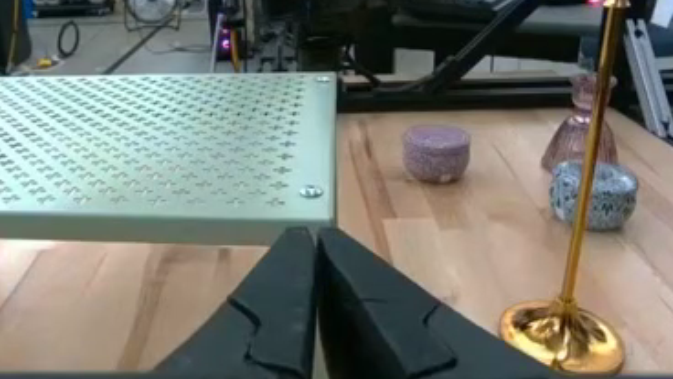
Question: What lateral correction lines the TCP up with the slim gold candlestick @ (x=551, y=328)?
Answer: Right: 6.1 inches.

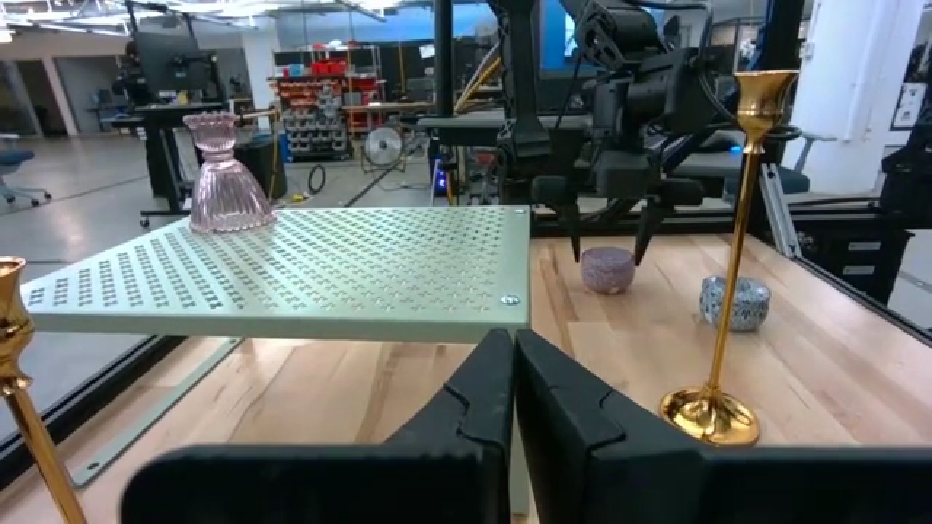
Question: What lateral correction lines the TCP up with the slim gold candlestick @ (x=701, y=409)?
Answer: Right: 6.0 inches.

